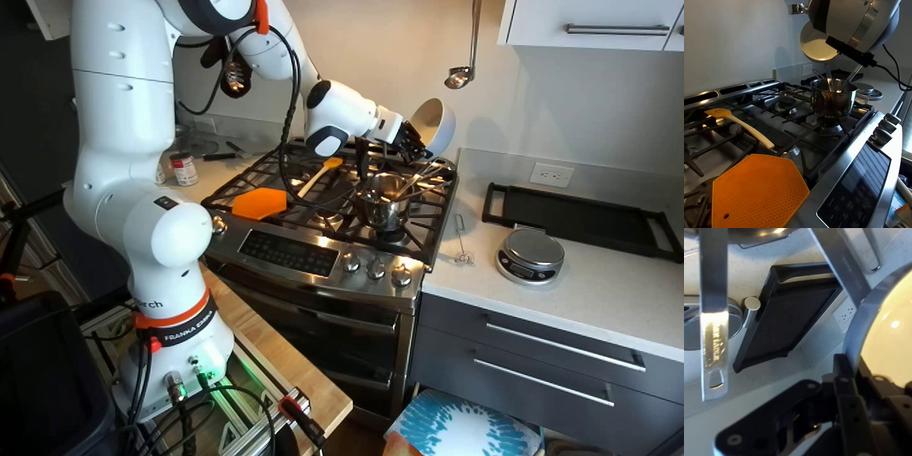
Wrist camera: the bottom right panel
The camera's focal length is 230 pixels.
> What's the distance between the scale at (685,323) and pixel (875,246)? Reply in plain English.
Roughly 45.5 centimetres in a straight line.
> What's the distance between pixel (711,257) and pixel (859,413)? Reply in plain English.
Roughly 12.4 centimetres in a straight line.
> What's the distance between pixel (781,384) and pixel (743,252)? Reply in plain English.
Roughly 65.5 centimetres in a straight line.
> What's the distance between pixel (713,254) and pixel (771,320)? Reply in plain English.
Roughly 44.7 centimetres in a straight line.
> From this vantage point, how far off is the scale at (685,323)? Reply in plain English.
Approximately 43.4 centimetres.
